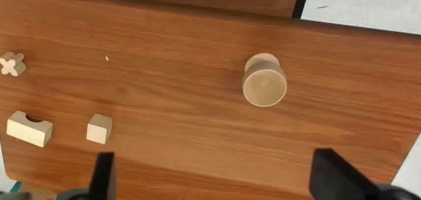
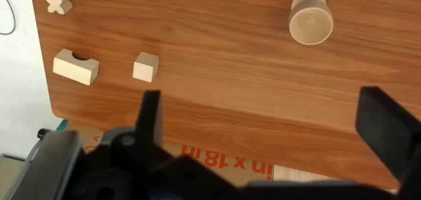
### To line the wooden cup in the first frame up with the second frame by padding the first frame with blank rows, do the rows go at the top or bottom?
bottom

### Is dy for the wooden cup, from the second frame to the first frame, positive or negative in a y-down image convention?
positive

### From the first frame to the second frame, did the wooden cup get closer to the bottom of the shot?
no

